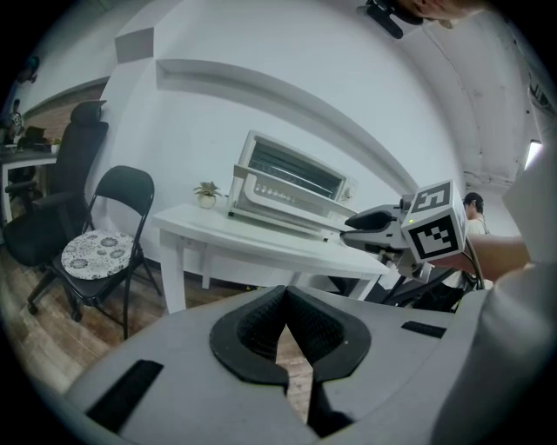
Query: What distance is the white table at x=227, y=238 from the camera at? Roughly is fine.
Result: 11 inches.
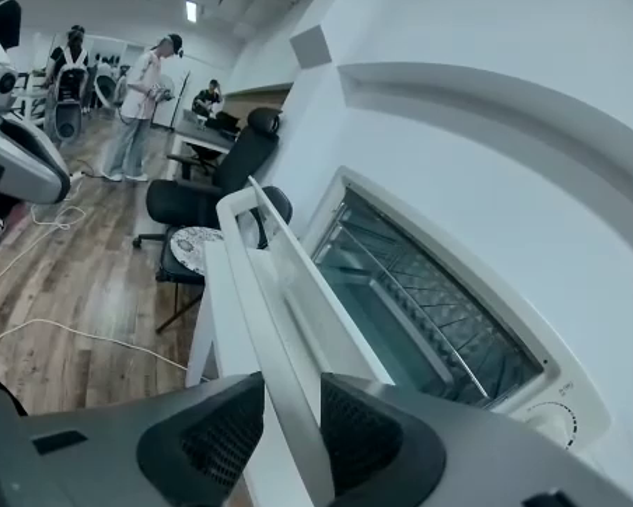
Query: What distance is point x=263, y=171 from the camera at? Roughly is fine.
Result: 48 inches.
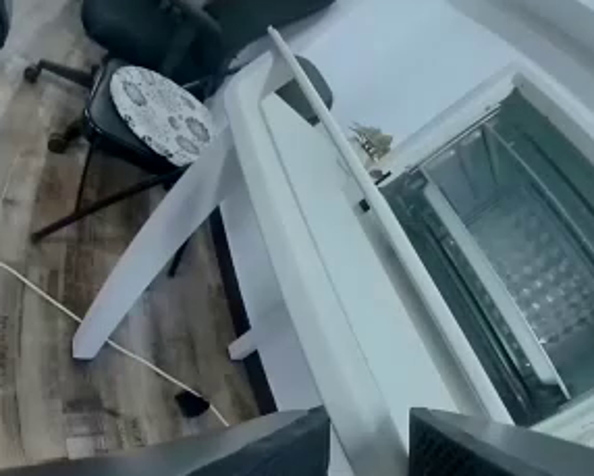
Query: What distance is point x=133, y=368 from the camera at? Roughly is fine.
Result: 32 inches.
